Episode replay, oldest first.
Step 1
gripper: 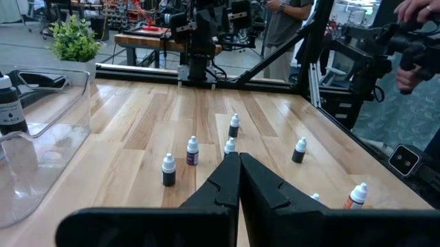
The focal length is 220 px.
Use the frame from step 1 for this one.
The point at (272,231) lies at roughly 2.4in from the camera.
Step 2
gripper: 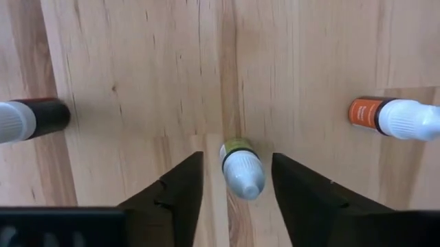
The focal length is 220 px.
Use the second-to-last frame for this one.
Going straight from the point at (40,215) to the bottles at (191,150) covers 7.9in.
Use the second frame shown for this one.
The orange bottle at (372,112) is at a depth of 4.2in.
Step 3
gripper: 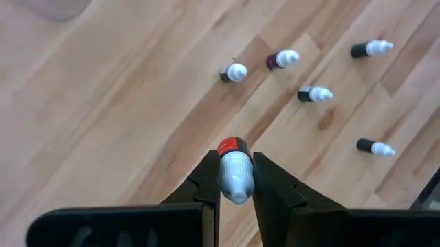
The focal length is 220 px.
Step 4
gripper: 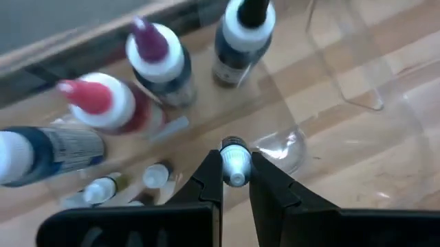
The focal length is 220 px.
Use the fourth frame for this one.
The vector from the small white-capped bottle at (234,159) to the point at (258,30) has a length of 3.0in.
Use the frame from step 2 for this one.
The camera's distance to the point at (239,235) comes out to 5.5in.
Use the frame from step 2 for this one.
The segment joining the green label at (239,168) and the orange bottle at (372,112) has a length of 2.8in.
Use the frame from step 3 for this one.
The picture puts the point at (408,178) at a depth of 14.7in.
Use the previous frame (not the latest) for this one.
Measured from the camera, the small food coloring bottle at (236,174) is 3.5in away.
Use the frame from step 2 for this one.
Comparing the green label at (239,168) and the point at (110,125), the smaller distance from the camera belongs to the green label at (239,168).
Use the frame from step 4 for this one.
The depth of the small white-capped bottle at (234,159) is 3.9in.
